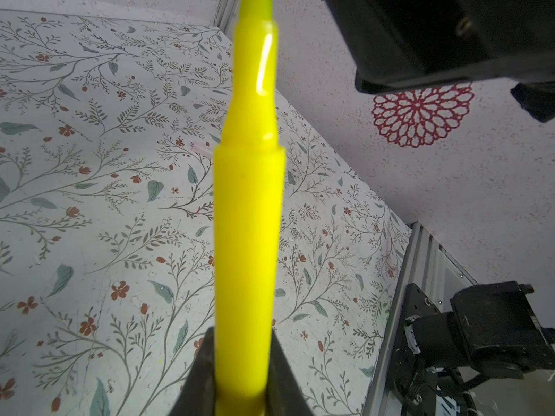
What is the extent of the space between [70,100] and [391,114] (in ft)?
2.004

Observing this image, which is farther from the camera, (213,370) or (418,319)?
(418,319)

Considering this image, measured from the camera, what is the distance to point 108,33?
0.377 meters

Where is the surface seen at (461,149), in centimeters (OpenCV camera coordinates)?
(36.7, -11.3, 53.8)

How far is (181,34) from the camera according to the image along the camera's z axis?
508 millimetres

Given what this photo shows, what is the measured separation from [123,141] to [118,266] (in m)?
0.166

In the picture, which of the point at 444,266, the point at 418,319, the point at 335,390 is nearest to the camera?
the point at 335,390

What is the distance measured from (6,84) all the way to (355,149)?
0.664 metres

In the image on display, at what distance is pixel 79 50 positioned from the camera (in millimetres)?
323

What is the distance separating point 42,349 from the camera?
159 mm

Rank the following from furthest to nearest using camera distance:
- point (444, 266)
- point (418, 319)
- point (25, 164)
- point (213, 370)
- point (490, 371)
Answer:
point (444, 266) → point (418, 319) → point (490, 371) → point (25, 164) → point (213, 370)

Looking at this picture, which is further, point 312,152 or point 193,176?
point 312,152

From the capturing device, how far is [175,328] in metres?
0.222

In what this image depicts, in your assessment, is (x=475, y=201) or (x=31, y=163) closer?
(x=31, y=163)

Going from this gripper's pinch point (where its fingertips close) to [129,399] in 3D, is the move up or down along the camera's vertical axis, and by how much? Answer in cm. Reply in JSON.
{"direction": "down", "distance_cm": 9.9}

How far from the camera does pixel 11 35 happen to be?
271 mm

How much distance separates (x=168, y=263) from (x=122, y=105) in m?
0.241

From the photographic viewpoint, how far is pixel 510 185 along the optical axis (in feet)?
1.726

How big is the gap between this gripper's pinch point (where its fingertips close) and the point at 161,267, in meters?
0.186

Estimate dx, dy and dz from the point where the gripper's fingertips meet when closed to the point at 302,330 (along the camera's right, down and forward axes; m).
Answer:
(0.044, 0.095, 0.210)

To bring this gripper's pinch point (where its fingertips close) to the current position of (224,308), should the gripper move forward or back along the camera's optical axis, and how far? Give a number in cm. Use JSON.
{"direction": "back", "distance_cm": 3.8}

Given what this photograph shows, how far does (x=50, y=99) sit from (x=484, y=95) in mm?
705

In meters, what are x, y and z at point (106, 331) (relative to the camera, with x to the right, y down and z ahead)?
(-0.153, 0.104, 0.188)

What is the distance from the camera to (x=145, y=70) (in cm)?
38.3

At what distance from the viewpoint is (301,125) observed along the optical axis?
1.921 feet

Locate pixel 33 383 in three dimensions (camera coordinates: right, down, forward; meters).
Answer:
(-0.182, 0.124, 0.149)

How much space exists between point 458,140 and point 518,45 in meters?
0.571
